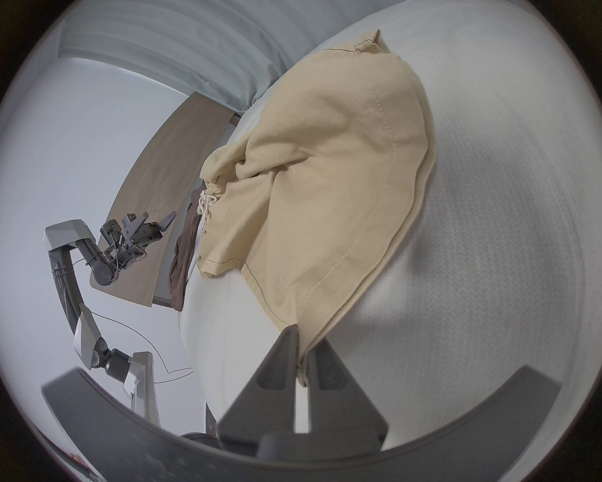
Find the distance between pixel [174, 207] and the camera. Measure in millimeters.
Around 781 mm.
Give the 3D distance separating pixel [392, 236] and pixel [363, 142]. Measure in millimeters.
Around 61 mm.
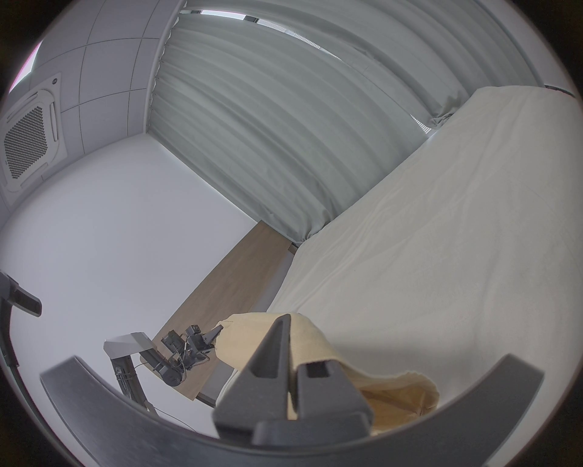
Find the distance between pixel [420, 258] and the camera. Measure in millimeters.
Around 341 mm.
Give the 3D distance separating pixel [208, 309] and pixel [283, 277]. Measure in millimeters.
Around 681 mm.
